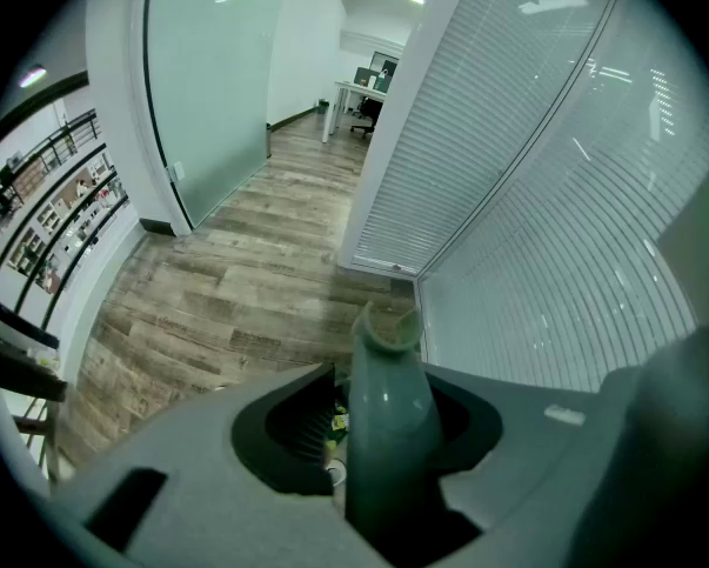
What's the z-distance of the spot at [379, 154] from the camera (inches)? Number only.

19.2

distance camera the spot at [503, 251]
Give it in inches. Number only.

20.0

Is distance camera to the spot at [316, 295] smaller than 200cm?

Yes

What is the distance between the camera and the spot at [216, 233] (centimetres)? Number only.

89.5

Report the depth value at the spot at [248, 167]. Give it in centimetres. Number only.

116.0

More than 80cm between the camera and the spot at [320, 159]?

Yes

